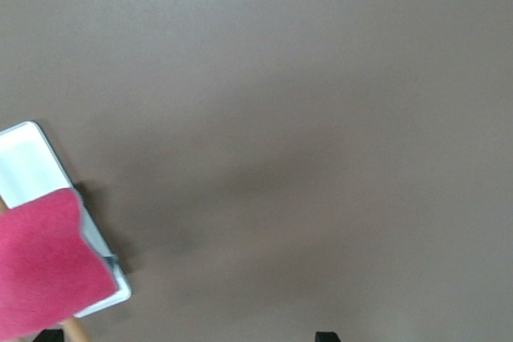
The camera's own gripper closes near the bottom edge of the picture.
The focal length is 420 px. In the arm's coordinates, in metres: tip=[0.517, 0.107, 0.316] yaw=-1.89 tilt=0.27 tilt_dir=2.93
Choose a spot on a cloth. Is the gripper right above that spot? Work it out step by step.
Cloth: at (22, 264)
Where the gripper would land: (199, 134)
Gap right in the picture ≈ -0.161 m
Gap up in the picture ≈ -0.086 m
Picture right, in the arm's axes = (cos(yaw), sin(yaw)) = (cos(-1.89), sin(-1.89)) = (-0.314, -0.949)
Picture up, in the arm's axes = (-sin(yaw), cos(yaw)) = (0.949, -0.314)
Move = gap right × picture right + gap up × picture up = -0.161 × (-0.314, -0.949) + (-0.086) × (0.949, -0.314) = (-0.031, 0.180) m
New position = tip + move = (0.517, 0.107) + (-0.031, 0.180) = (0.486, 0.287) m
Distance to move = √((-0.031)² + 0.180²) = 0.183 m
Lined up (within 0.02 m)? 0.183 ≥ 0.02, so no
